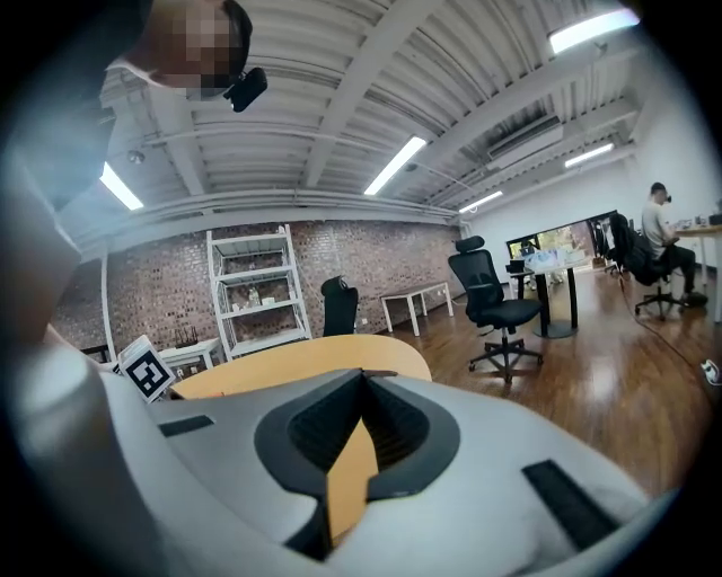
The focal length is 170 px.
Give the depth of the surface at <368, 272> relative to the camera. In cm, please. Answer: about 279.0 cm
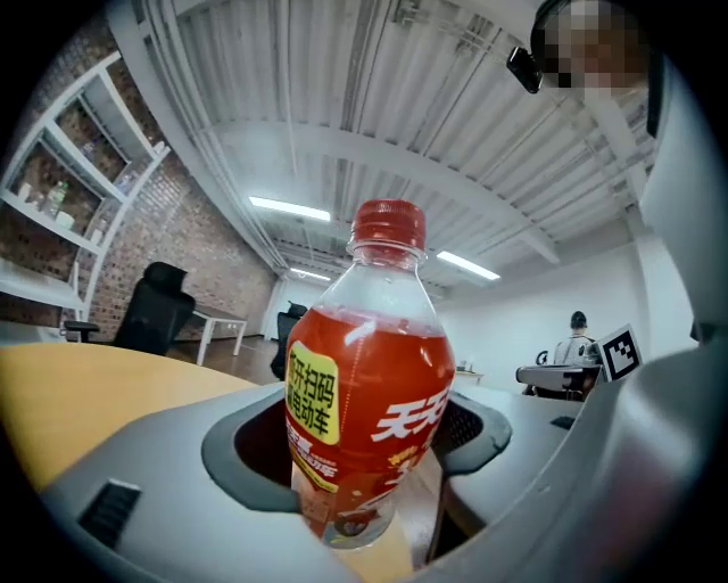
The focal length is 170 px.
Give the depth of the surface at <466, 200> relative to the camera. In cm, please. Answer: about 136.2 cm
